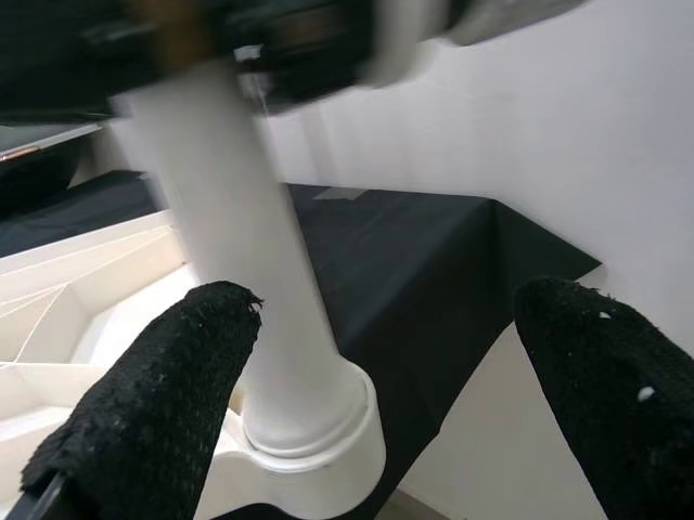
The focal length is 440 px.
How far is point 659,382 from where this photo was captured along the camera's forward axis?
0.200 ft

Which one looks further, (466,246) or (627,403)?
(466,246)

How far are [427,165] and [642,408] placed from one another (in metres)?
0.455

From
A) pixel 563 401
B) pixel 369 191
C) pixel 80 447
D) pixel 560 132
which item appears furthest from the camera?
pixel 369 191

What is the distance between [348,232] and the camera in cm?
51.0

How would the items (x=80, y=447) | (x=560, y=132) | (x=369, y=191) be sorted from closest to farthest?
(x=80, y=447) → (x=560, y=132) → (x=369, y=191)

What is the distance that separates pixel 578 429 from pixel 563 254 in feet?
1.310

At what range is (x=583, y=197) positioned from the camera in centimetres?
39.5

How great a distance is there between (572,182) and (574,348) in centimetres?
36.6

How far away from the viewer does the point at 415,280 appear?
0.407 m

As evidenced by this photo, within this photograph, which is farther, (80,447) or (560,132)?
(560,132)

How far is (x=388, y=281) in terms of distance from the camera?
40.4cm

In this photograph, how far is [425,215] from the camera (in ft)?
1.647

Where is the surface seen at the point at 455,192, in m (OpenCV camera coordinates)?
(0.117, -0.074, 0.490)

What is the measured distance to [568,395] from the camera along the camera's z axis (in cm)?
7.9

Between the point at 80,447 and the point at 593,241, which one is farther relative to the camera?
the point at 593,241

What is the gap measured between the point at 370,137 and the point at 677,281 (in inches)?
13.44

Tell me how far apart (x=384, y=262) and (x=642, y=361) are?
37.1cm

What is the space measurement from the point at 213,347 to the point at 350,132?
0.505 metres

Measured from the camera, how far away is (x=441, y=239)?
1.477ft

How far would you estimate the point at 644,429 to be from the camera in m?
0.061

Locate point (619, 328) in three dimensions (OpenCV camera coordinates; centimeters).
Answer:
(4.5, 1.2, 7.3)

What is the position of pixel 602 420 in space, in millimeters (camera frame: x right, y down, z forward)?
(40, 25, 69)
